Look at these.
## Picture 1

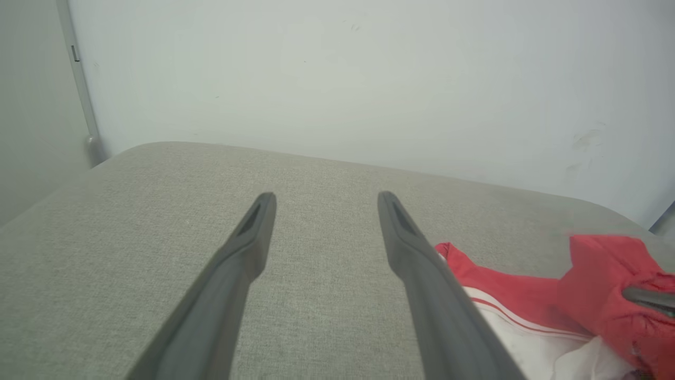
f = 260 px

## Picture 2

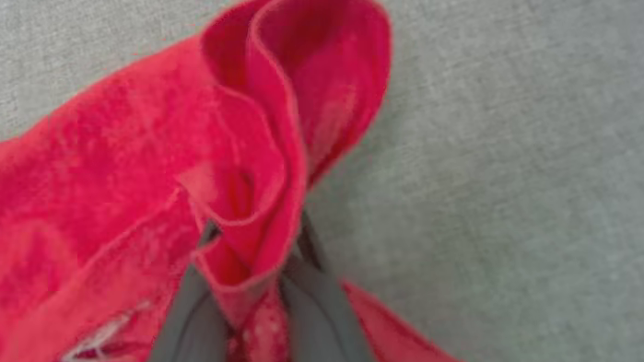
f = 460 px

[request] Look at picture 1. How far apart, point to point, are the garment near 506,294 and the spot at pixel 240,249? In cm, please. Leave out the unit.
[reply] 29.9
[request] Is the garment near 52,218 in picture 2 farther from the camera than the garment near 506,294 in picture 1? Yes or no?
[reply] No.
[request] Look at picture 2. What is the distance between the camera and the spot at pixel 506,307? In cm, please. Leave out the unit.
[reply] 12.1
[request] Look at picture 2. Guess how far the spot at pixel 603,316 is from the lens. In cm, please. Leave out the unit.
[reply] 12.0
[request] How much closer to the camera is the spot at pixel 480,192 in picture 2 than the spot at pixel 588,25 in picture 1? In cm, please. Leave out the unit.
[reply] 47.5
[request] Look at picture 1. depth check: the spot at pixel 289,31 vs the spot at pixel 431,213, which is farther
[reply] spot at pixel 289,31
